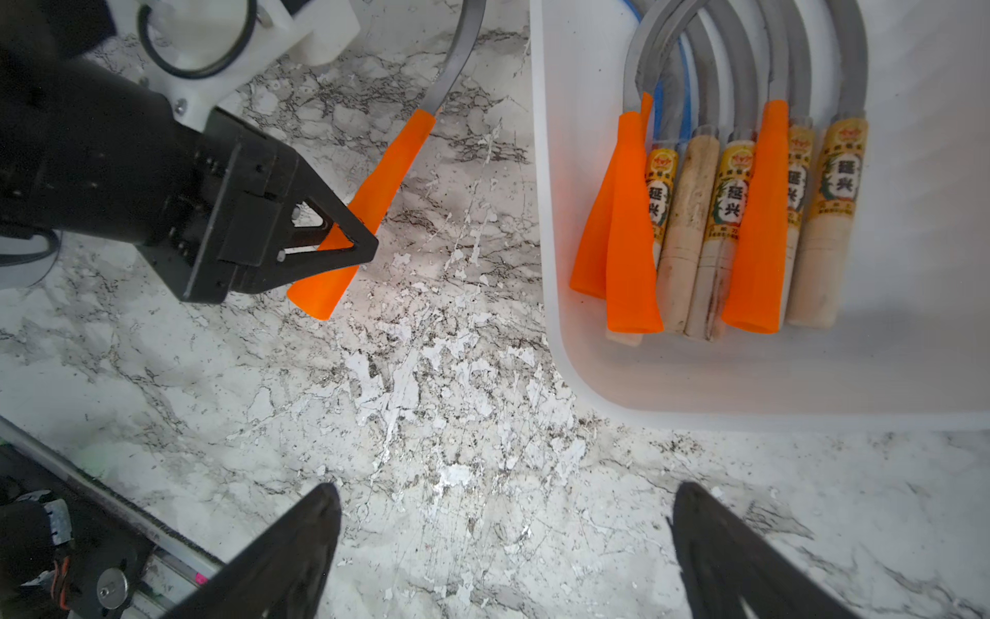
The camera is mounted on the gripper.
Question: In the wrist cam view, is the stored sickles at (751, 214) up or down from where the gripper points, and by how much?
[A] up 0.04 metres [B] down 0.04 metres
Answer: [A] up 0.04 metres

Question: What's the z-distance of the white tray at (552, 299) from the camera?
[A] 0.32 metres [B] 0.19 metres [C] 0.07 metres [D] 0.12 metres
Answer: [B] 0.19 metres

Question: Robot self-check: advance 0.09 metres in gripper direction; still short of the stored sickles at (751, 214)?
[A] Yes [B] No
Answer: [A] Yes

Question: How far across, left or right, is the white tray at (552, 299) from the jaws?
[A] right 0.03 metres [B] left 0.03 metres
Answer: [A] right 0.03 metres

Question: Is the stored sickles at (751, 214) rightward of where the gripper currently is?
[A] No [B] Yes
Answer: [B] Yes

